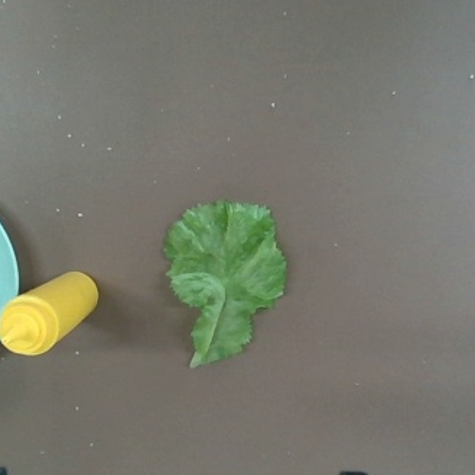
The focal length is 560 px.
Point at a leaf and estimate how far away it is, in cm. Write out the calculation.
Location: (227, 270)
Edge pixels: (210, 204), (246, 345)
Span in pixels = sqrt((246 - 210)^2 + (345 - 204)^2) = 146 px
Actual span ≈ 14.4 cm
Depth = focal length * actual span / span in pixels = 560 * 14.4 / 146 = 55.2 cm
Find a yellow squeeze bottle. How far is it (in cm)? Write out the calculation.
Location: (42, 314)
Edge pixels: (35, 287), (60, 338)
Span in pixels = sqrt((60 - 35)^2 + (338 - 287)^2) = 57 px
Actual span ≈ 4.5 cm
Depth = focal length * actual span / span in pixels = 560 * 4.5 / 57 = 44.2 cm
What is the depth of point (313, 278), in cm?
56.0
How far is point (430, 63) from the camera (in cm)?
52.2
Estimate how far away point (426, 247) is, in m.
0.549
